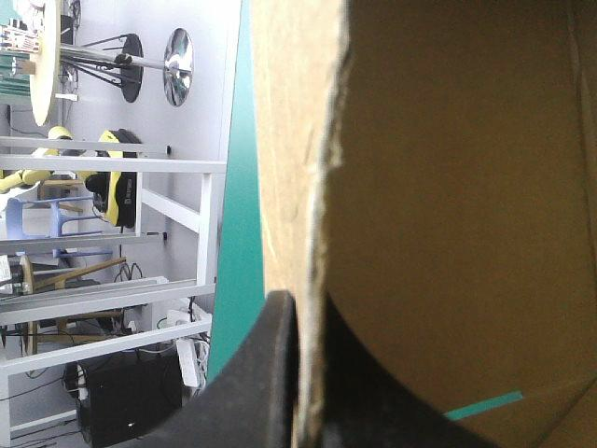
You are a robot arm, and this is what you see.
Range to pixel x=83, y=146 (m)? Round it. 3.06 m
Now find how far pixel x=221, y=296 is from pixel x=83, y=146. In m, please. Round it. 2.85 m
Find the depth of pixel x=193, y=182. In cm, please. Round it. 265 cm
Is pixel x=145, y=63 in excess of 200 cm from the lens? yes
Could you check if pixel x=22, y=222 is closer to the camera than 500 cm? yes
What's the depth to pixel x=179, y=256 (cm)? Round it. 284 cm
